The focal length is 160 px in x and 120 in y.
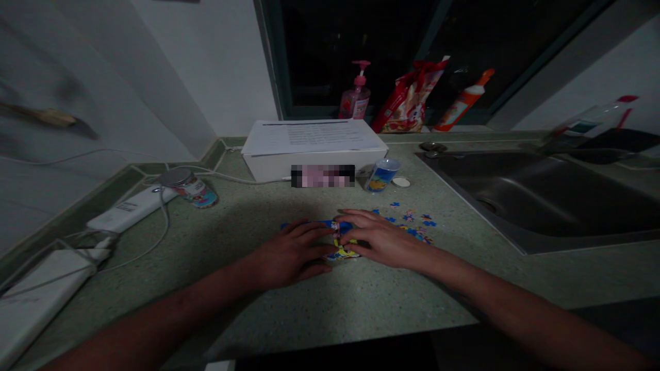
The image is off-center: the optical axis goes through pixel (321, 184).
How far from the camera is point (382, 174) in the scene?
1.162ft

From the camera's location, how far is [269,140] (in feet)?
1.317

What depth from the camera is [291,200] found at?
0.401m

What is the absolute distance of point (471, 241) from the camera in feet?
1.090

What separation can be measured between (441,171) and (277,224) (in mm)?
546

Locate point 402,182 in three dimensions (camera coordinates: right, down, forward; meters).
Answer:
(0.230, -0.009, 0.456)

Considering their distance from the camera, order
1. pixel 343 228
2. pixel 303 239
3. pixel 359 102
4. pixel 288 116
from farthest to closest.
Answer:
1. pixel 288 116
2. pixel 359 102
3. pixel 343 228
4. pixel 303 239

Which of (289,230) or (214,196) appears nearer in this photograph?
(289,230)

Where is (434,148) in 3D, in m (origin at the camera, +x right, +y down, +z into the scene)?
(0.391, -0.163, 0.550)

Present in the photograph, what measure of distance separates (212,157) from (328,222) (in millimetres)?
441

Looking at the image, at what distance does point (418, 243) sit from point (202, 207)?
0.453 metres

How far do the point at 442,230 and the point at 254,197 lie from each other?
45.2cm

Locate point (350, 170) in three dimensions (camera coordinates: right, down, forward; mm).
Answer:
(78, -52, 433)

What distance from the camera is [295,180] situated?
16.75 inches

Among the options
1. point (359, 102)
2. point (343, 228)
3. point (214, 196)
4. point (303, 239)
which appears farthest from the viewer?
point (359, 102)

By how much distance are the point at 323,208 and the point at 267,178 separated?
0.182m

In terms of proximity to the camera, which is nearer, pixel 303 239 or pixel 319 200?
pixel 303 239

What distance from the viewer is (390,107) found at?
0.539 metres

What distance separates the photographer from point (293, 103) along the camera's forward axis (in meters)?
0.604

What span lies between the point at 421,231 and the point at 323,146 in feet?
1.094

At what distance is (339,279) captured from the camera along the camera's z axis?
27.3 centimetres

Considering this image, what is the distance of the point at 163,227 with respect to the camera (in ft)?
1.105

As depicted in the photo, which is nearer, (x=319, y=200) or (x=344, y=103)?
(x=319, y=200)
